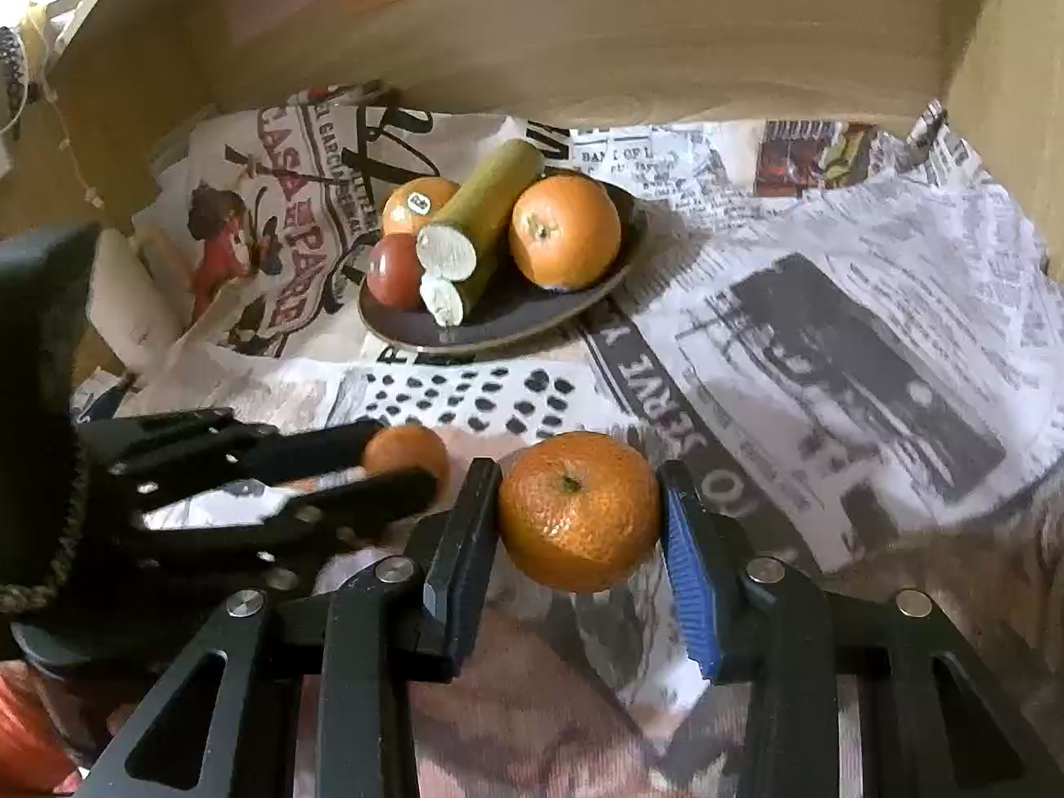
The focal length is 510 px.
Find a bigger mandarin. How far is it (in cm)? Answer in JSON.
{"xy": [579, 511], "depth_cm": 9.7}
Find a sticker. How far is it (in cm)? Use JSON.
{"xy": [417, 204], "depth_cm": 31.5}
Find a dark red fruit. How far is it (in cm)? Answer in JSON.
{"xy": [394, 272], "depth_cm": 28.8}
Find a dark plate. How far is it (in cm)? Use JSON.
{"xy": [565, 310], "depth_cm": 26.1}
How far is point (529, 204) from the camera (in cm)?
27.0
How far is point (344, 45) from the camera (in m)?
0.41
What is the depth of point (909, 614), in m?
0.06
